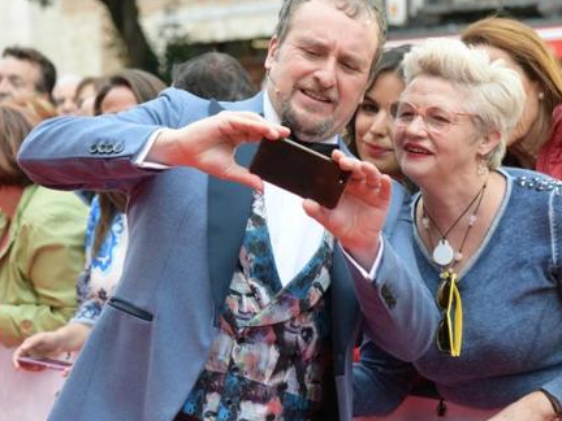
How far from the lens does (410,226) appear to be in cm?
406

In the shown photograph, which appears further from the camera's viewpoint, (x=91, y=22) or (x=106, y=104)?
(x=91, y=22)

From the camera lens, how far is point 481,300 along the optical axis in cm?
404

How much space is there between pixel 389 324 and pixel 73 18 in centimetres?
2383

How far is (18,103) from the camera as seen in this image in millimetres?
7508

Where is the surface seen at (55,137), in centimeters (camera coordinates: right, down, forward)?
(-54, -18, 353)

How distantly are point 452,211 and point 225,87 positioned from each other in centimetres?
165

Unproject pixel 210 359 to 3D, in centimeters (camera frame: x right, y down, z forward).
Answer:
(-17, 36, 355)

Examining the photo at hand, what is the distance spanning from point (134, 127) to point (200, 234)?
0.99 feet

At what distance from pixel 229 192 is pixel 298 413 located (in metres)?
0.58

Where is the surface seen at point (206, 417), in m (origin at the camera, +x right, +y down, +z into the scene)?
(-0.18, 0.49, 3.53)

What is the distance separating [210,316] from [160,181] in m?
0.35

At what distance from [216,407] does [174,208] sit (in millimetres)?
485

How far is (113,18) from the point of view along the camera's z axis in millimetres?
19839

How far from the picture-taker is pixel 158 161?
3.39 meters

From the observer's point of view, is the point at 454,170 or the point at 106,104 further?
the point at 106,104

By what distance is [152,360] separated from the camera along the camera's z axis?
3483mm

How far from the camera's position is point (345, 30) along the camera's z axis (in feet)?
11.8

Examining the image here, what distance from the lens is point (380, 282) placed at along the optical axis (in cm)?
347

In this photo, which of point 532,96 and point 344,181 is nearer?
point 344,181

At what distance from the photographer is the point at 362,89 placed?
364 centimetres

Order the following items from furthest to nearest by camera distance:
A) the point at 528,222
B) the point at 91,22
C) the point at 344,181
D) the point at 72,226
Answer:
the point at 91,22
the point at 72,226
the point at 528,222
the point at 344,181

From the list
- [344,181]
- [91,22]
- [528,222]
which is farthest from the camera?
[91,22]
